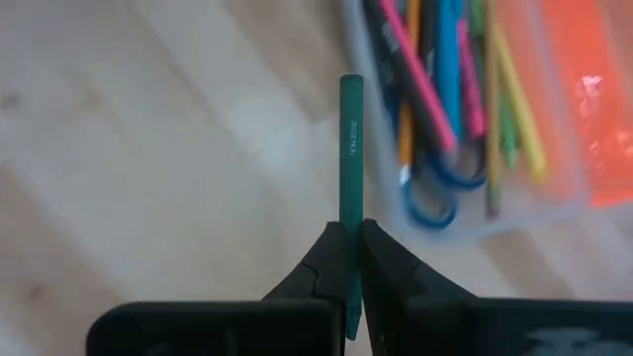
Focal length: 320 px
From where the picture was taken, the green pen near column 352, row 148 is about 10.3 centimetres away.
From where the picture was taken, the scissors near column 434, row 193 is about 20.3 centimetres away.
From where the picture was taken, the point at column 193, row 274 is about 16.7 centimetres away.
